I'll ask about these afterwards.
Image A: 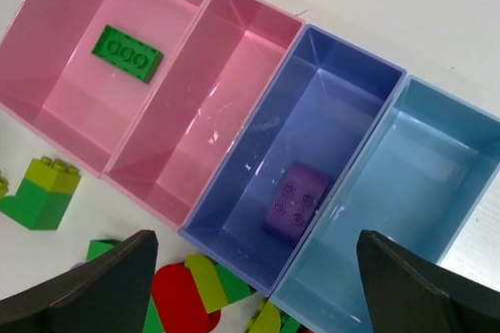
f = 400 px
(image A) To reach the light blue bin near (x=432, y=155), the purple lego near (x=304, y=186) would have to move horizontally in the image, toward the right.
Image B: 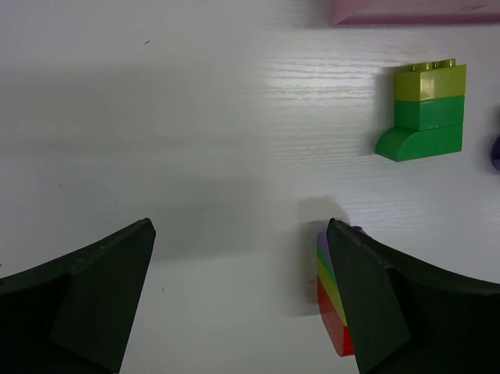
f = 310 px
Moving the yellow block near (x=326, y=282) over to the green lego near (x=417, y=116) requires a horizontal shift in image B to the right.
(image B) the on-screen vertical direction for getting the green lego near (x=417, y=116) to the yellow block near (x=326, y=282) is down
